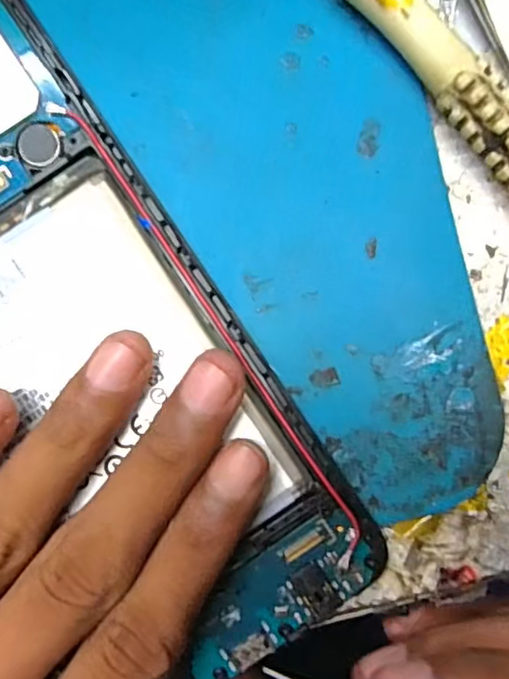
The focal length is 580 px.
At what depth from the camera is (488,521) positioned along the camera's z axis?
0.127 m

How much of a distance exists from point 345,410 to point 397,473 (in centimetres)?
1.8

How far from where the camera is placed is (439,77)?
125 millimetres

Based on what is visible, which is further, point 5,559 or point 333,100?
point 333,100

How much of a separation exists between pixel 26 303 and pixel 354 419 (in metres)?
0.075

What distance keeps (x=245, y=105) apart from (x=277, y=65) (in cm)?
1.2

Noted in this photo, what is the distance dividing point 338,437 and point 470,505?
3.4 centimetres

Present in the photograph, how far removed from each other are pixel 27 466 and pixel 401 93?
112 millimetres

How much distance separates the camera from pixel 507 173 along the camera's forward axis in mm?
125

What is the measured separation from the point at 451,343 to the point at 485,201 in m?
0.034

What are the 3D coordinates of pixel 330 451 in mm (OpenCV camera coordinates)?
(17, 26, 128)

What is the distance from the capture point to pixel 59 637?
10.1cm

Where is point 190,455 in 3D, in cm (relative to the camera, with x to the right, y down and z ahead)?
(-1.2, 2.3, 11.0)

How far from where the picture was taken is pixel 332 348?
5.11 inches

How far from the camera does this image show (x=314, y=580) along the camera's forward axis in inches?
4.72

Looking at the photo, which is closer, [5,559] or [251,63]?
[5,559]

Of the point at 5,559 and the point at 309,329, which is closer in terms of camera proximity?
the point at 5,559

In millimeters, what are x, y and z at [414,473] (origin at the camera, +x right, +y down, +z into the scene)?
(36, 30, 126)

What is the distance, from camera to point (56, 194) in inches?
4.95

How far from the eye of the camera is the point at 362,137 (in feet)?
0.434

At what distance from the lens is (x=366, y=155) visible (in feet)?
0.434
